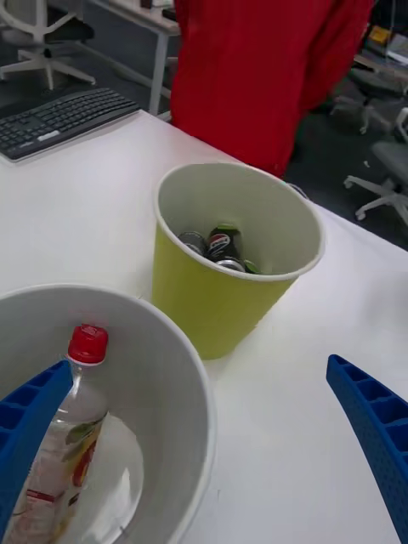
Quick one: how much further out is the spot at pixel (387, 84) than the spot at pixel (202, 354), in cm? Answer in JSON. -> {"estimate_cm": 276.3}
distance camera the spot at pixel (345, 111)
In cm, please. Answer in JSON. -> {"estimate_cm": 363.8}
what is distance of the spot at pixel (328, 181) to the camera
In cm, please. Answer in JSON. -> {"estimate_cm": 260.9}
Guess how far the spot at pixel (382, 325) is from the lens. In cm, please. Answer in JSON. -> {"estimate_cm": 63.7}
